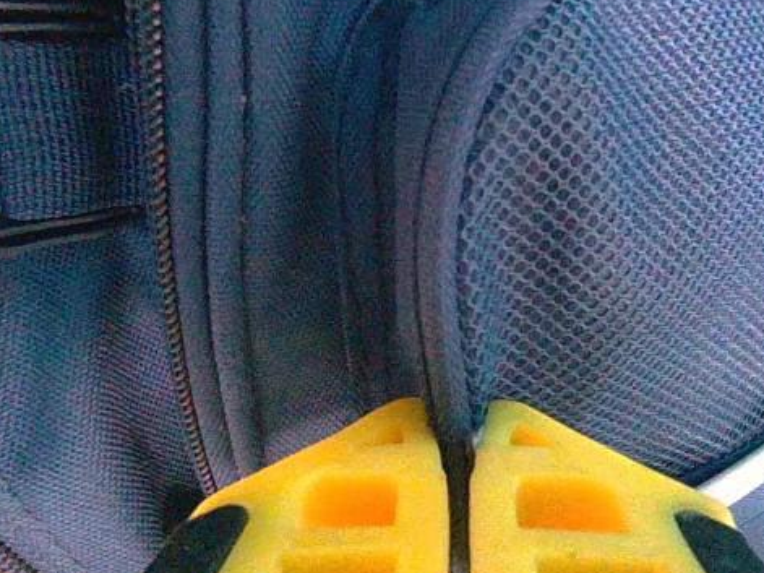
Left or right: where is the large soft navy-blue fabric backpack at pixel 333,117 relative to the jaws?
left

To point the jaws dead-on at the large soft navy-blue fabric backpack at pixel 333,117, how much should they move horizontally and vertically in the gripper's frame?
left 0.8 in, then up 1.6 in

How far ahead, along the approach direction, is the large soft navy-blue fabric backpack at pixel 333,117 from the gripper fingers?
1.1 in

